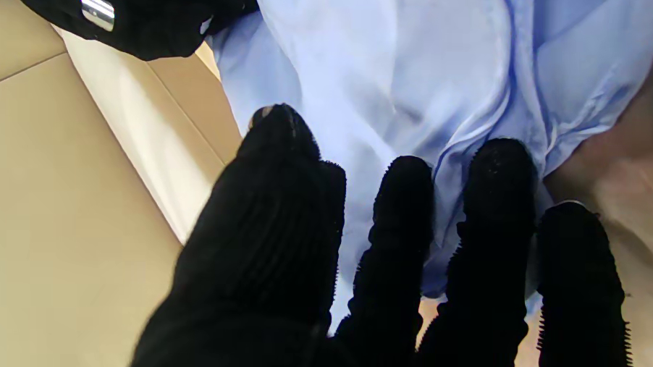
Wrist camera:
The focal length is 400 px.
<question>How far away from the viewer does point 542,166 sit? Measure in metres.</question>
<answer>0.113 metres</answer>
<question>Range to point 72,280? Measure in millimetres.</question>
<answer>373 millimetres</answer>
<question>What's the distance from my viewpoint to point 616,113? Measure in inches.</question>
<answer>3.7 inches</answer>
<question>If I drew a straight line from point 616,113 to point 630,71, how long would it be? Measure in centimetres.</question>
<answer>1.2 centimetres</answer>
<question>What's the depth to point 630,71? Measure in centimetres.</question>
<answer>8.7 centimetres</answer>
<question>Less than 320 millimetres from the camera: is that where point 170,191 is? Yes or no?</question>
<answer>no</answer>
